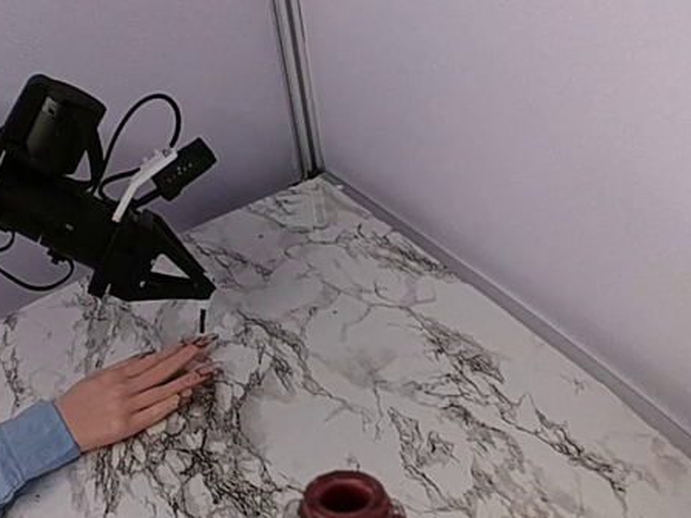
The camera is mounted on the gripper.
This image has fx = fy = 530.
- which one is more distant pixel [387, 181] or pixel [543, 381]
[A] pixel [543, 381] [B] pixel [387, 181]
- B
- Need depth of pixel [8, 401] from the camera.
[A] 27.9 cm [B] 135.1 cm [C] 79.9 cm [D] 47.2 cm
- D
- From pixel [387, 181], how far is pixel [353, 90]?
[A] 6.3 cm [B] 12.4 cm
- B
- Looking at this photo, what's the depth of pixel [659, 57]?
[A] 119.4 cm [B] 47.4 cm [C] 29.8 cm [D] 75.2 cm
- C
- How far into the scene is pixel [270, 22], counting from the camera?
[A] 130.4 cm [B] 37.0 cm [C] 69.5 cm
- C
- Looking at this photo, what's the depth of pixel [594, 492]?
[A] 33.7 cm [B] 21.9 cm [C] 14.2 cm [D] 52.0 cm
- A
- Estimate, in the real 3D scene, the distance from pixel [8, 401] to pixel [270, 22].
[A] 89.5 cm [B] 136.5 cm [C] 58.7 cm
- C
